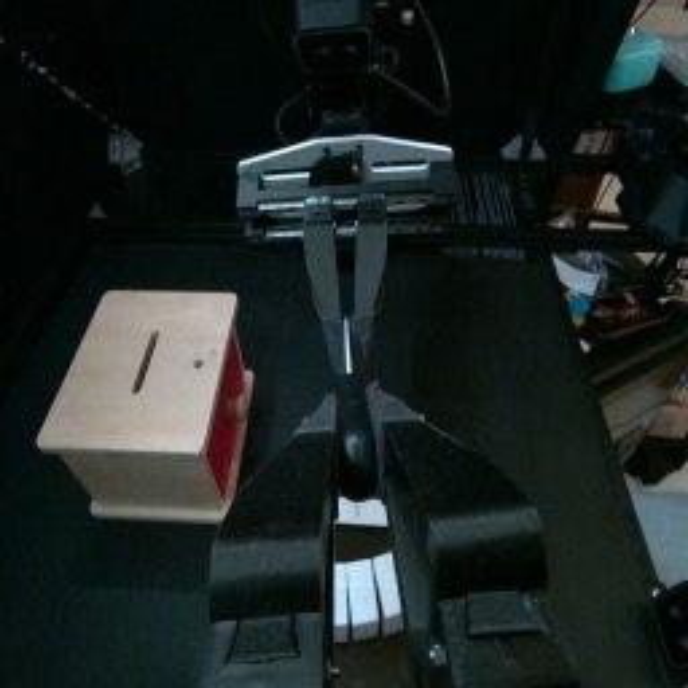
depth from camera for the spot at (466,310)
Approx. 593 millimeters.

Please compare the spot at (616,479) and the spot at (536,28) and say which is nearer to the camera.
The spot at (616,479).

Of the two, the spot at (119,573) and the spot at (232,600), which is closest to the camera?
The spot at (232,600).

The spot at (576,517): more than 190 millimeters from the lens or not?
Yes.

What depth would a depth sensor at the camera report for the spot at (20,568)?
Approx. 412 millimeters.

